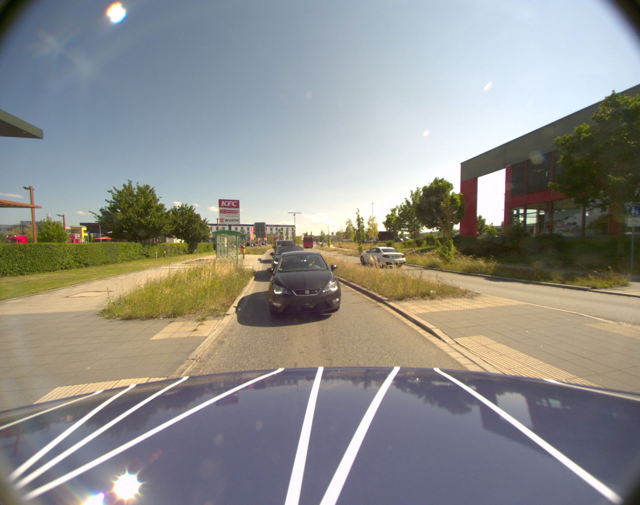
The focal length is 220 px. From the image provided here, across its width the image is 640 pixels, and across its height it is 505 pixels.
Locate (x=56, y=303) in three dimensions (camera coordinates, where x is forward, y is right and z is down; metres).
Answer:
(6.31, -7.42, 1.37)

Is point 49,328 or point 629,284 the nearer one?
point 49,328

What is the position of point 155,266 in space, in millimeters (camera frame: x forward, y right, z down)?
(15088, -11112, 761)

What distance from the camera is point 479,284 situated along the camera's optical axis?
958 cm

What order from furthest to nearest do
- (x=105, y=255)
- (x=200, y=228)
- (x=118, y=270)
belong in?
(x=200, y=228)
(x=105, y=255)
(x=118, y=270)

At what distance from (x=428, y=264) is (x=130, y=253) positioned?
21718mm

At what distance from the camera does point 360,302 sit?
657cm

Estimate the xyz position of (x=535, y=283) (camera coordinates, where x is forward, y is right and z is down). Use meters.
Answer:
(9.17, 8.75, 1.18)

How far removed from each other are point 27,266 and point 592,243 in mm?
32865

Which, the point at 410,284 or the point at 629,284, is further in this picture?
the point at 629,284

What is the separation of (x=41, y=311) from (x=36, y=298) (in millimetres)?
1807

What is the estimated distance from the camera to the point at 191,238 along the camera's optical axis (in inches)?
1116

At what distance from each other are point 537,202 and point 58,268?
36.3m

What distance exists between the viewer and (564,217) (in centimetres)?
2048

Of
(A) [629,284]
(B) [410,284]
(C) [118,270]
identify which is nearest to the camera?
(B) [410,284]

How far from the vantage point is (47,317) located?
5189 millimetres

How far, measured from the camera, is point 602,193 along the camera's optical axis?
14233 mm

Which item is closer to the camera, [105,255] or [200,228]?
[105,255]

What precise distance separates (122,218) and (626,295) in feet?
89.5

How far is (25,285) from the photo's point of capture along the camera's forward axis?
8.48 m

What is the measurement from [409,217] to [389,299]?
82.8ft

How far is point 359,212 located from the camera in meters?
29.8

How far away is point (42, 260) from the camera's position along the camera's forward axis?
413 inches
